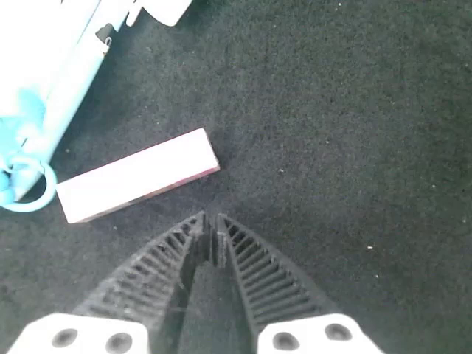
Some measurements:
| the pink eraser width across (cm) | 2.0 |
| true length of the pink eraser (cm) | 6.9 |
